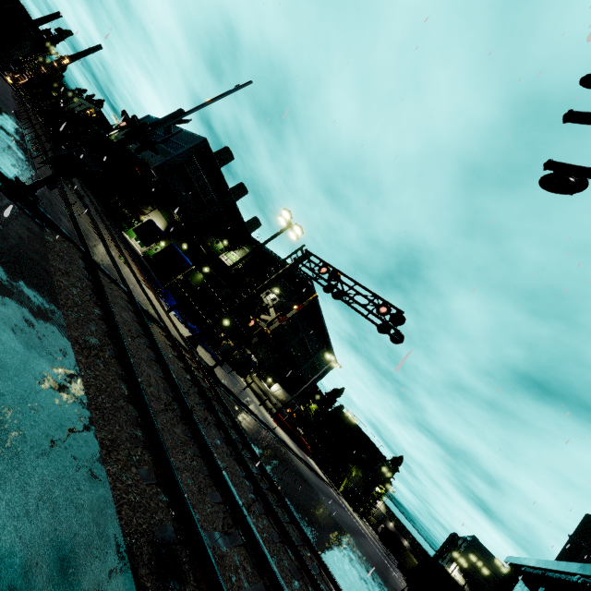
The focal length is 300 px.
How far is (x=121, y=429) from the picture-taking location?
441 cm

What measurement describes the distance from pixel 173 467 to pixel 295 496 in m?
11.8

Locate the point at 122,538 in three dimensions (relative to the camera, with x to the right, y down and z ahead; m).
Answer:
(-1.82, 2.55, 3.10)

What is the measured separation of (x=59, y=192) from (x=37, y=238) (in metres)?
8.13

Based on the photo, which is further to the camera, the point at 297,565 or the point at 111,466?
the point at 297,565

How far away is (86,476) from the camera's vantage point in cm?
326

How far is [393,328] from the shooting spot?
13.4m

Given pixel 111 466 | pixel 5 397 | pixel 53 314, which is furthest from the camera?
pixel 53 314

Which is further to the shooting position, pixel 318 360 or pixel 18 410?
pixel 318 360

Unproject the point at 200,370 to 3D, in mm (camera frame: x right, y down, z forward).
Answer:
(-4304, 3422, 13438)

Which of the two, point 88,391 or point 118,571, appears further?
point 88,391

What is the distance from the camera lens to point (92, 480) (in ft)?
10.8

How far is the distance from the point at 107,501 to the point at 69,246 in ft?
26.8

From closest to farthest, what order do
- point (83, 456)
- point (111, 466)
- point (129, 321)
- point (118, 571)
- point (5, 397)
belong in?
point (118, 571) → point (5, 397) → point (83, 456) → point (111, 466) → point (129, 321)

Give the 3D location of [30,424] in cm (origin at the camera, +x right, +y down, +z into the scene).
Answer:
(-277, 135, 309)

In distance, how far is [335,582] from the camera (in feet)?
26.1

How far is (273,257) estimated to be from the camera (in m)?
42.4

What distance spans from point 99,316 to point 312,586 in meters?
7.67

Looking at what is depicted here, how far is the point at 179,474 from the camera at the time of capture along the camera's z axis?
501cm

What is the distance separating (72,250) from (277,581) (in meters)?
9.51

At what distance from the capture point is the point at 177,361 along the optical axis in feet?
36.4

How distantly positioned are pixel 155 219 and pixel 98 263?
32.6 m

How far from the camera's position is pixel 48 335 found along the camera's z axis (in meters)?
4.61
